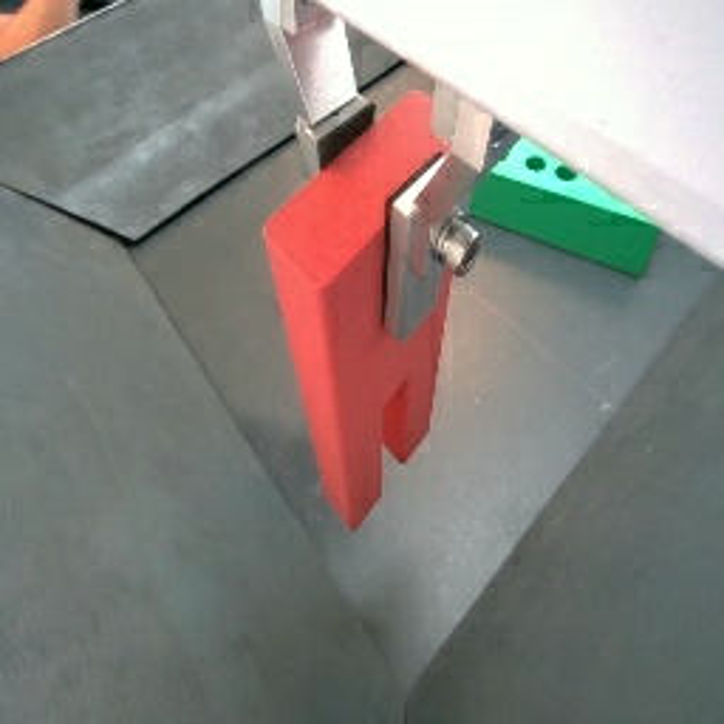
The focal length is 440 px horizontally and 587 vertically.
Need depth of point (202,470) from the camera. It's roughly 33.5 cm from the lens.
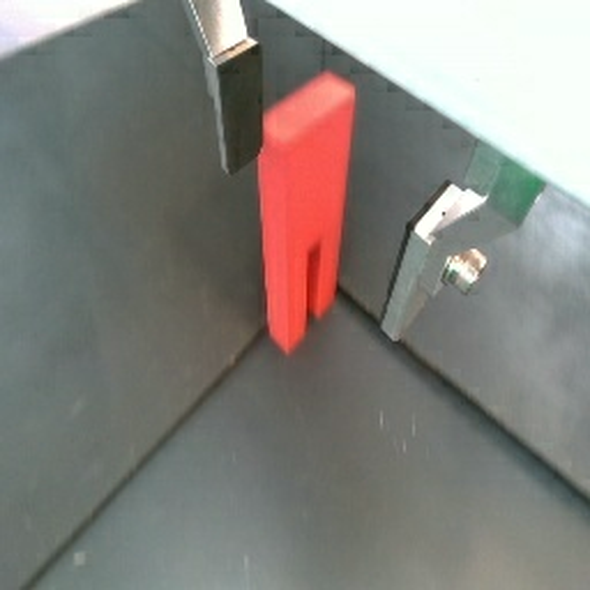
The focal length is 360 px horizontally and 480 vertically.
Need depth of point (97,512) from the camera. It's roughly 24.5 cm from the lens.
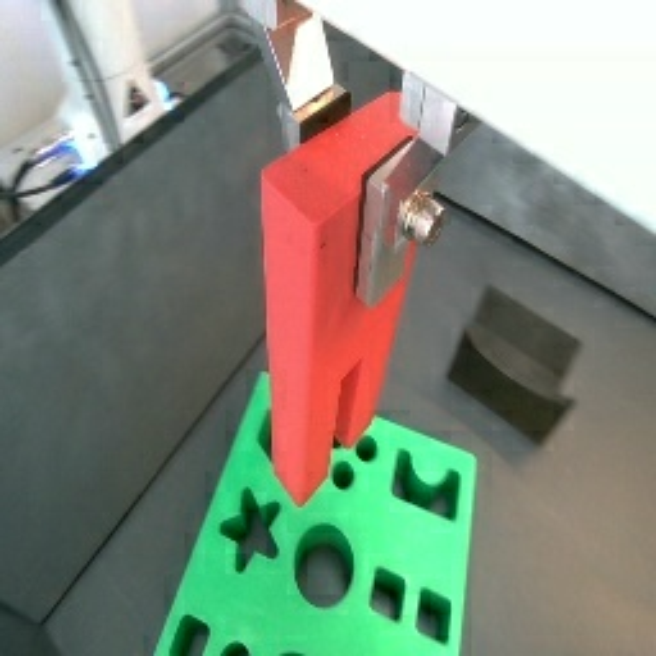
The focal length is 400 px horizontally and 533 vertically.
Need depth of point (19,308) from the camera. It's roughly 35.2 cm from the lens.
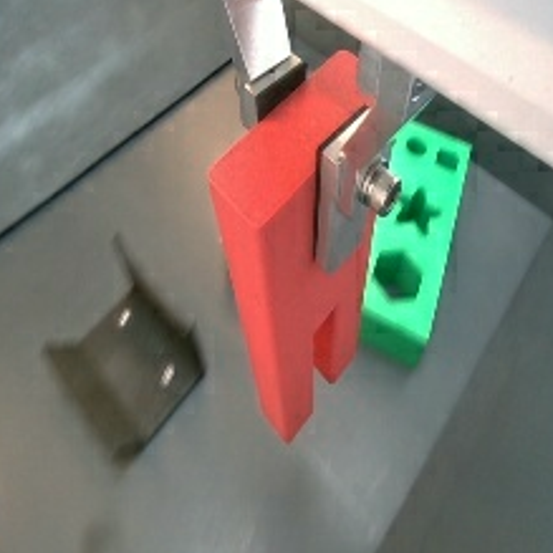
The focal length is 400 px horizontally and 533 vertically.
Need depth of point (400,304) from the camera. It's roughly 39.1 cm from the lens.
